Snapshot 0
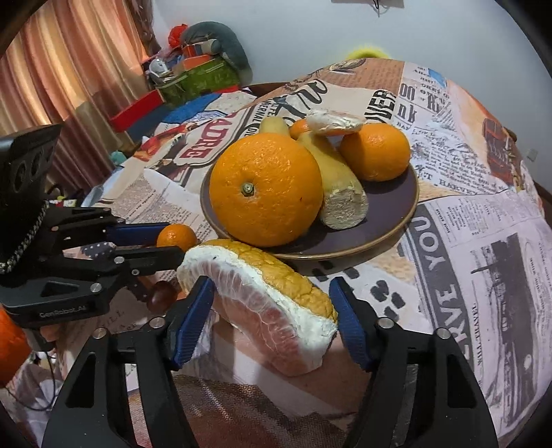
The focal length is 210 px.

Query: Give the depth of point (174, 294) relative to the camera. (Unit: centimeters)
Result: 14.3 cm or so.
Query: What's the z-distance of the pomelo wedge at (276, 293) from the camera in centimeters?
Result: 9.0 cm or so.
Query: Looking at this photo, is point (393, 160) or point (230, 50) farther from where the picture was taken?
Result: Point (230, 50) is deeper.
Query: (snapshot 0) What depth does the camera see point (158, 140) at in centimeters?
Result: Point (158, 140) sits about 34.9 cm away.
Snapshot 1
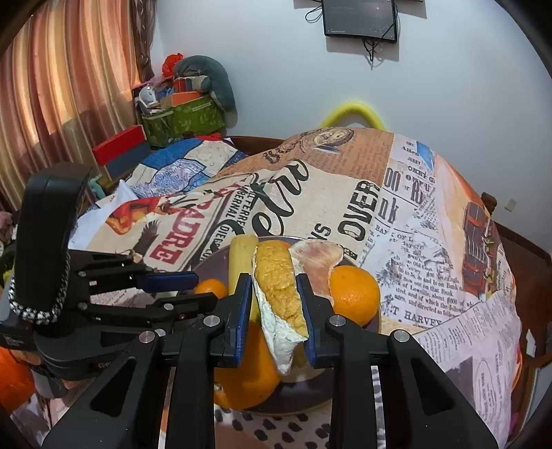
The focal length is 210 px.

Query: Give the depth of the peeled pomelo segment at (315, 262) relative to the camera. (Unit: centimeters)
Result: Maybe 17.5 cm.
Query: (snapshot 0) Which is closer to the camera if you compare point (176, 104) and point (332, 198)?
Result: Point (332, 198).
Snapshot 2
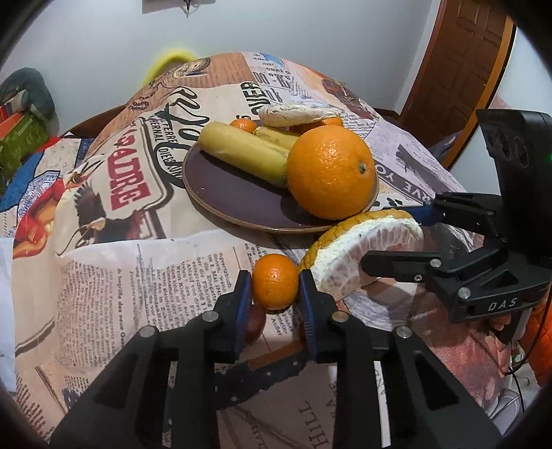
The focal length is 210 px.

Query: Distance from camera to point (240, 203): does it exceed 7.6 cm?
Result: Yes
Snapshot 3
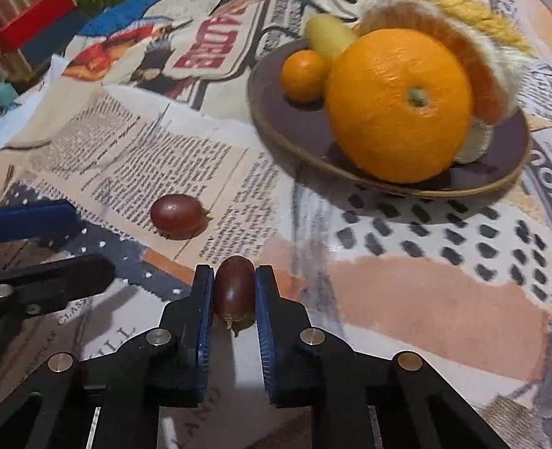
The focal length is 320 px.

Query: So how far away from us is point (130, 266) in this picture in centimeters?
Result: 14.1 cm.
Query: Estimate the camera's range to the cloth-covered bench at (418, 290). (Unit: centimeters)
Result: Depth: 12.4 cm.
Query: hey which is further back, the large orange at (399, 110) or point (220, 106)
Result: Point (220, 106) sits farther back.
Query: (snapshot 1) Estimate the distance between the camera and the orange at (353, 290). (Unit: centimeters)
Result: It's about 15.2 cm away.
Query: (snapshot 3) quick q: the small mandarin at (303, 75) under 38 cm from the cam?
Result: Yes
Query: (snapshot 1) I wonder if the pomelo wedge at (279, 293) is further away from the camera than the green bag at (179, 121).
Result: No
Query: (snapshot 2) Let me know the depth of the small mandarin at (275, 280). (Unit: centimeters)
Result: About 11.0 cm.
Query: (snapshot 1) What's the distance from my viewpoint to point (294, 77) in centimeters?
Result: Close to 107.8 cm.
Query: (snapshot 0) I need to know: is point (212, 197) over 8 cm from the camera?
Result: Yes
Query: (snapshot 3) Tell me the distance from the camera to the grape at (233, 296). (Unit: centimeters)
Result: Around 11.4 cm.
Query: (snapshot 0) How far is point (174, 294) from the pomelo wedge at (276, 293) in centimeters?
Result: The distance is about 9.3 cm.
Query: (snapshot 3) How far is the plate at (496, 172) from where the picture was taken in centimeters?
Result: The camera is 13.4 cm from the plate at (496, 172).
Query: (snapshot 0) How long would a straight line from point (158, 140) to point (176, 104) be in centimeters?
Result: Around 134.1 cm, point to point.
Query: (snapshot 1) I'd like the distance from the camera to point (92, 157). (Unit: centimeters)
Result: I'd estimate 115.6 cm.
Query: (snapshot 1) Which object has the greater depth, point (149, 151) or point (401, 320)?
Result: Point (149, 151) is further.
